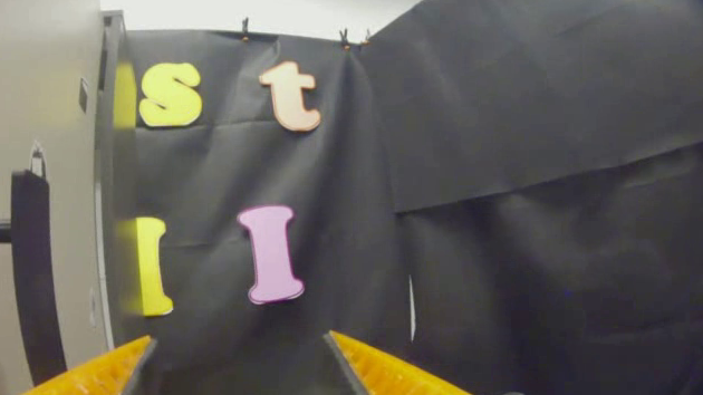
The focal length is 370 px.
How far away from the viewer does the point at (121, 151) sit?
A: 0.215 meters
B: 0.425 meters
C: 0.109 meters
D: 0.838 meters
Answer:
B: 0.425 meters
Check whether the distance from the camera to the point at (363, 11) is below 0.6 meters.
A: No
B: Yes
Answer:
A: No
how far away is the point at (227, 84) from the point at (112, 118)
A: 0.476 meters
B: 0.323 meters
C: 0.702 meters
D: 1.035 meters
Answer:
C: 0.702 meters
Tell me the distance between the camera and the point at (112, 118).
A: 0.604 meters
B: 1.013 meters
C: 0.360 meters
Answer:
C: 0.360 meters
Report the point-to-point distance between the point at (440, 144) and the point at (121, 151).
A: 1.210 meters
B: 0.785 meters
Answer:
B: 0.785 meters
